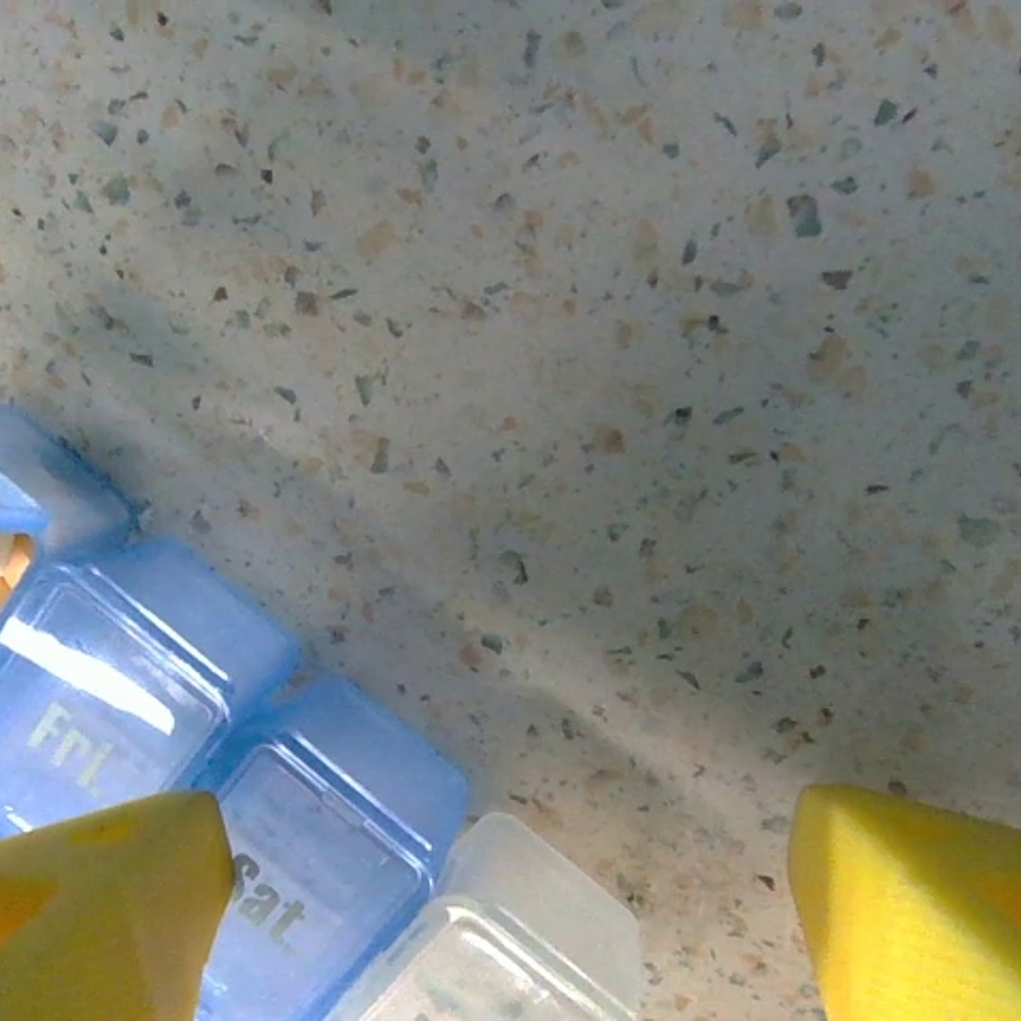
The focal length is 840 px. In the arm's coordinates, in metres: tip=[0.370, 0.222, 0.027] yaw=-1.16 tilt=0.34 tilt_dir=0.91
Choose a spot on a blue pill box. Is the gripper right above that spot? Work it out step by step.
Blue pill box: pixel (345, 809)
Going straight down, the gripper lands at: (525, 762)
Offset right in the picture ≈ -0.018 m
Offset up in the picture ≈ 0.002 m
Picture right, in the arm's axes = (cos(yaw), sin(yaw)) = (cos(-1.16), sin(-1.16)) = (0.399, -0.917)
Picture up, in the arm's axes = (-sin(yaw), cos(yaw)) = (0.917, 0.399)
Move = offset right × picture right + offset up × picture up = -0.018 × (0.399, -0.917) + 0.002 × (0.917, 0.399) = (-0.005, 0.017) m
Goal = tip + move = (0.370, 0.222) + (-0.005, 0.017) = (0.365, 0.239) m
Length of the move = √((-0.005)² + 0.017²) = 0.018 m
Lined up (within 0.02 m)? 0.018 < 0.02, so yes
